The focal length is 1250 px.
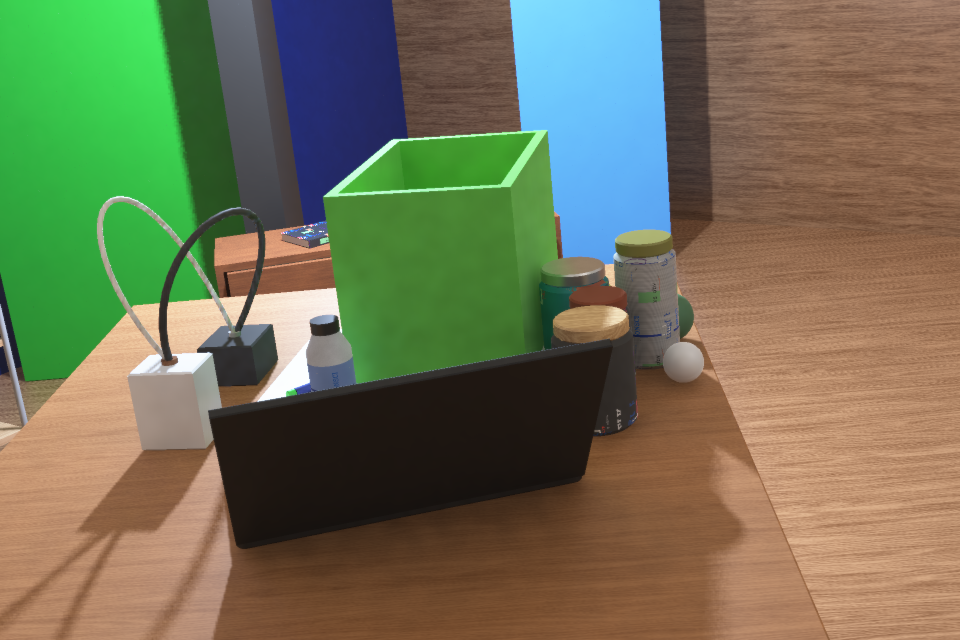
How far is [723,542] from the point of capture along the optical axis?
3.256 ft

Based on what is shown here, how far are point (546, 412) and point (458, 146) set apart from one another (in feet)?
2.058

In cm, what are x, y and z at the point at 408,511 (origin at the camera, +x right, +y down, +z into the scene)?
(-6.2, 16.6, 108.0)

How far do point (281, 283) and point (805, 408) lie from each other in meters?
1.299

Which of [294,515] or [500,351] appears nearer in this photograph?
[294,515]

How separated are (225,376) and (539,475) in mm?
487

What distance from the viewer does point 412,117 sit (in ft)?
17.678

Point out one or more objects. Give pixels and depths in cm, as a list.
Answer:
- bottle [329,355]: 127.3 cm
- jar [649,292]: 131.6 cm

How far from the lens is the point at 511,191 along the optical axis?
127.4 cm

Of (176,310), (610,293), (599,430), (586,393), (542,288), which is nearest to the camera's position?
(586,393)

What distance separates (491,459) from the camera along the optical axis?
41.25 inches

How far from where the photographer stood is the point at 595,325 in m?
1.177

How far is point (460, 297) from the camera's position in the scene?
131.9cm

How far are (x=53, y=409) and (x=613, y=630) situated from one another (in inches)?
31.25

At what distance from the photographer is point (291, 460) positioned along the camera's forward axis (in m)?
0.971

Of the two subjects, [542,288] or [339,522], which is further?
[542,288]

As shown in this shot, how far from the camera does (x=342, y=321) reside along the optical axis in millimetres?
1353

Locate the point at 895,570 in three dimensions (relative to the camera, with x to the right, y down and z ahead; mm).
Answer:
(773, 466, 2317)
